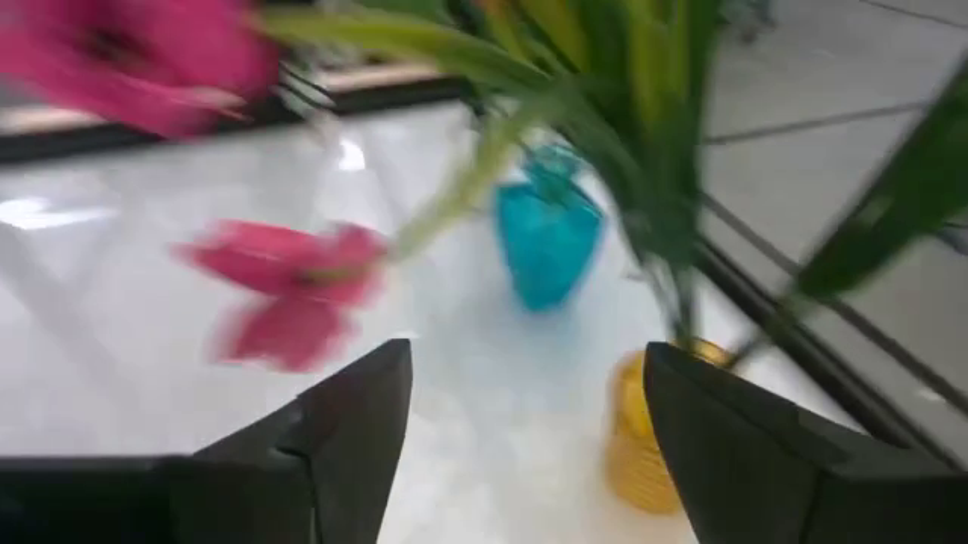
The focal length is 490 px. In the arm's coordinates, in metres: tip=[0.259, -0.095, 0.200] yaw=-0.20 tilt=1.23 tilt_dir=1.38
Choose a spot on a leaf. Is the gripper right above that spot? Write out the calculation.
Leaf: at (915, 195)
Spot straight below the gripper: below the picture
Offset right in the picture ~ 0.109 m
Offset up in the picture ~ 0.048 m
Picture right, in the arm's axes = (cos(yaw), sin(yaw)) = (cos(-0.20), sin(-0.20)) = (0.980, -0.199)
Picture up, in the arm's axes = (-sin(yaw), cos(yaw)) = (0.199, 0.980)
Move = offset right * picture right + offset up * picture up = 0.109 * (0.980, -0.199) + 0.048 * (0.199, 0.980) = (0.116, 0.025) m
Target = tip + move = (0.259, -0.095) + (0.116, 0.025) = (0.375, -0.070) m
Length of the move = sqrt(0.116**2 + 0.025**2) = 0.119 m
Lined up (within 0.02 m)? 0.119 >= 0.02, so no
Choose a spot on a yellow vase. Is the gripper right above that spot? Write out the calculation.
Yellow vase: at (637, 473)
Spot straight below the gripper: below the picture
Offset right in the picture ~ 0.066 m
Offset up in the picture ~ 0.057 m
Picture right, in the arm's axes = (cos(yaw), sin(yaw)) = (cos(-0.20), sin(-0.20)) = (0.980, -0.199)
Picture up, in the arm's axes = (-sin(yaw), cos(yaw)) = (0.199, 0.980)
Move = offset right * picture right + offset up * picture up = 0.066 * (0.980, -0.199) + 0.057 * (0.199, 0.980) = (0.076, 0.043) m
Target = tip + move = (0.259, -0.095) + (0.076, 0.043) = (0.335, -0.052) m
Length of the move = sqrt(0.076**2 + 0.043**2) = 0.087 m
Lined up (within 0.02 m)? 0.087 >= 0.02, so no
